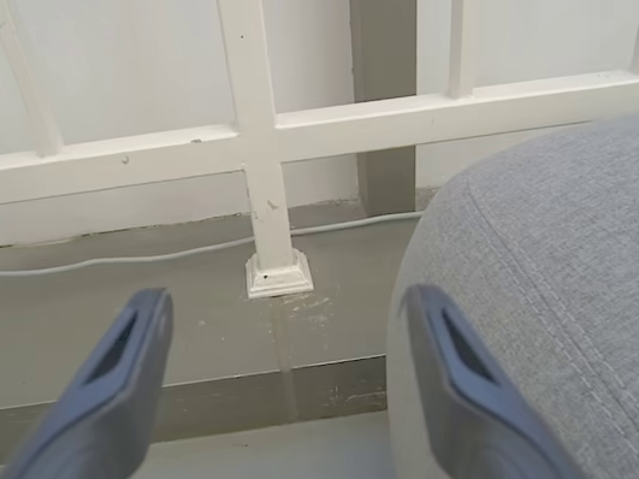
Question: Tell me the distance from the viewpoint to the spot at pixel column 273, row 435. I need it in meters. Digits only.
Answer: 0.565

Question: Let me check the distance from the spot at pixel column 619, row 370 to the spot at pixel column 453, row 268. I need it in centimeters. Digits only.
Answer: 10.1

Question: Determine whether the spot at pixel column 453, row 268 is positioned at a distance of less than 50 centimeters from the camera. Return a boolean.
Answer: True

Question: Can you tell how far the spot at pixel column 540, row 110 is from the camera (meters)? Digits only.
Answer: 0.597

